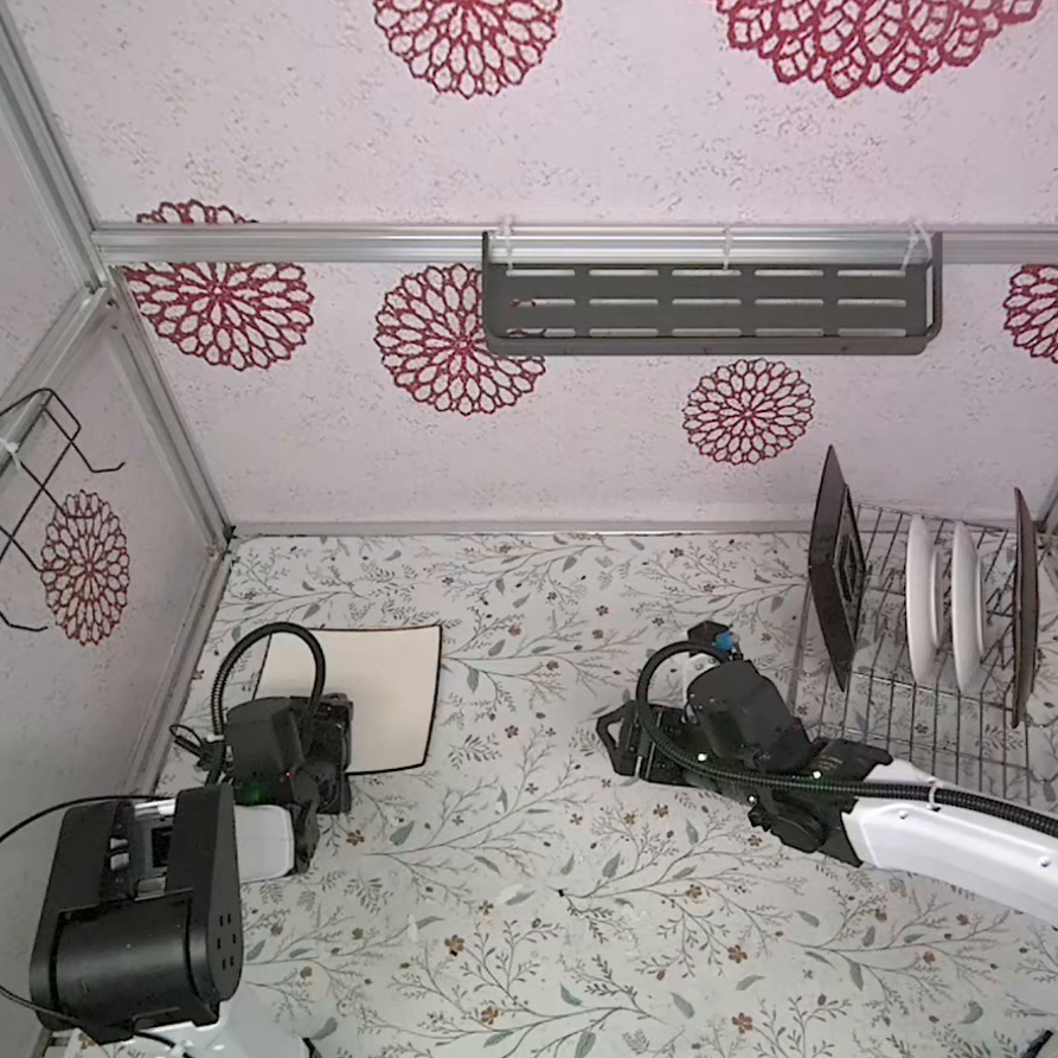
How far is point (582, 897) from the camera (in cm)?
90.6
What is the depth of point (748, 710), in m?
0.643
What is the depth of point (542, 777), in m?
0.996
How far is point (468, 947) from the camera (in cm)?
87.4
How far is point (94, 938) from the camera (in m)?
0.471
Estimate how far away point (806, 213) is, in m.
0.936
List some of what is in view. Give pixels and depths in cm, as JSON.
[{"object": "black square floral plate", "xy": [837, 560], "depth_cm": 92.9}, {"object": "black square plate yellow rim", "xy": [1027, 560], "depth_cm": 93.1}, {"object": "white round plate", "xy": [923, 568], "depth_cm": 98.2}, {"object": "round plate red rim", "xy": [968, 571], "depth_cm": 98.2}, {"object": "wire dish rack", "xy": [987, 656], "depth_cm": 101.3}]
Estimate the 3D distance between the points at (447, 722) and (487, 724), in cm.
4.7
